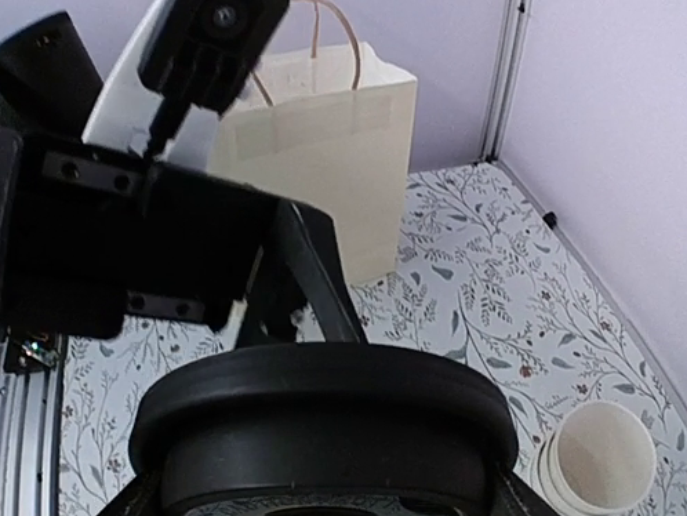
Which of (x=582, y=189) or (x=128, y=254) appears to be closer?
(x=128, y=254)

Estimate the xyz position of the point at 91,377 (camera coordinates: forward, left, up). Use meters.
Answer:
(0.484, 0.293, -0.141)

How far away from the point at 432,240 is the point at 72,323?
558 mm

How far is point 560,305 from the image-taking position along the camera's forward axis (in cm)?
57.5

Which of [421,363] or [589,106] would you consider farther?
[589,106]

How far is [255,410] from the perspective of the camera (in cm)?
7.1

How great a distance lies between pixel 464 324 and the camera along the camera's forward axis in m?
0.56

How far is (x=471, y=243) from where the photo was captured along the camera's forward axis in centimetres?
65.4

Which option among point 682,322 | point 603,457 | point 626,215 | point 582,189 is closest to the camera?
point 603,457

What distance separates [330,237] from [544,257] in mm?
556

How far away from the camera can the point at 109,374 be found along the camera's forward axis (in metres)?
0.49

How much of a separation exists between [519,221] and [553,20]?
0.32 meters

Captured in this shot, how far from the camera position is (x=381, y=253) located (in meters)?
0.57

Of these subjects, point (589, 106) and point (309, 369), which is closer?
point (309, 369)

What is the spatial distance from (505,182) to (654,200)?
0.29 m

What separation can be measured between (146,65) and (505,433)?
14.1 cm

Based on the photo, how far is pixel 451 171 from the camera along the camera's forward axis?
0.78m

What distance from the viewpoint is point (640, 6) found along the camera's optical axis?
43.5 centimetres

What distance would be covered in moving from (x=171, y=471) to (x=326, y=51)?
47.0 centimetres

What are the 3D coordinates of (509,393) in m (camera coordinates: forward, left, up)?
(0.486, -0.185, -0.150)

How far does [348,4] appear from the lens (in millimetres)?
602

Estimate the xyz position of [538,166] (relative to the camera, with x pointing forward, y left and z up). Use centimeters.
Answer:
(72.4, -32.3, 15.0)

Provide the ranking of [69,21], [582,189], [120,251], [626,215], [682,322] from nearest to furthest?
[120,251]
[69,21]
[682,322]
[626,215]
[582,189]
